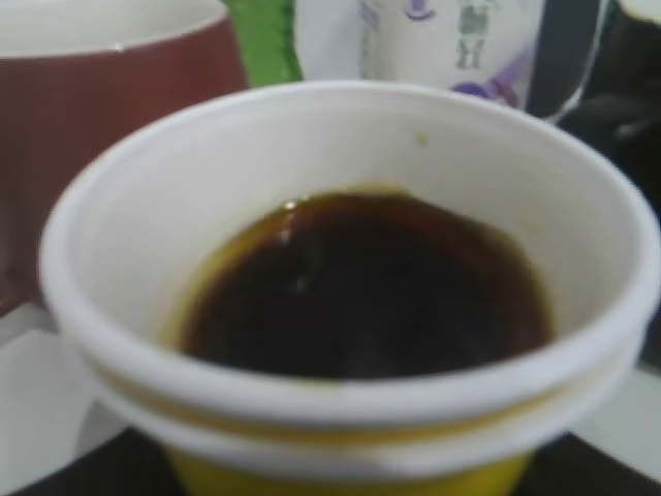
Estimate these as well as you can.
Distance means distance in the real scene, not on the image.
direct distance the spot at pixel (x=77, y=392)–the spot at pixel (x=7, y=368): 2.5 cm
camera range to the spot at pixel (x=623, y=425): 12.3 cm
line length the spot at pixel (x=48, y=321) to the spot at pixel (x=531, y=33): 17.4 cm
